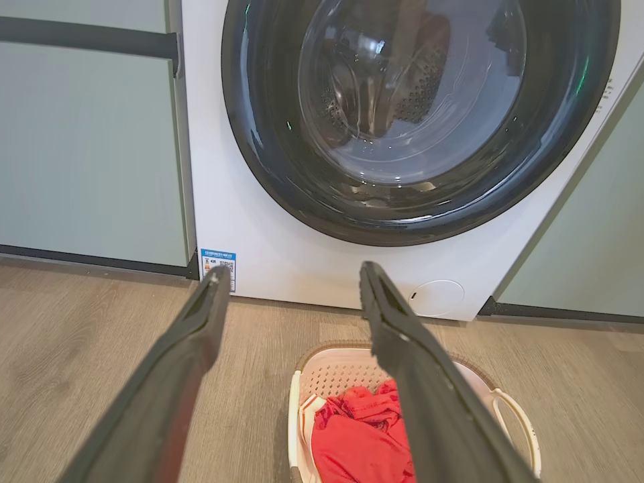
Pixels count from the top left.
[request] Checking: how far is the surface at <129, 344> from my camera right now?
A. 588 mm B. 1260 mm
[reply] A
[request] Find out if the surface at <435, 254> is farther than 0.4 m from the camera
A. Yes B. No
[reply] A
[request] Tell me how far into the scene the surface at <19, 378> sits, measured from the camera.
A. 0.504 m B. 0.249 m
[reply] A
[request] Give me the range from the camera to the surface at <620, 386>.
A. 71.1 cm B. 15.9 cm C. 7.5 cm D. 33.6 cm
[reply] A
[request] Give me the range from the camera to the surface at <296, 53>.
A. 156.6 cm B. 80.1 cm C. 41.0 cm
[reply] C
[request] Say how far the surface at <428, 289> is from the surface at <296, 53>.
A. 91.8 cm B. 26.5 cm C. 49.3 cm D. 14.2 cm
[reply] C
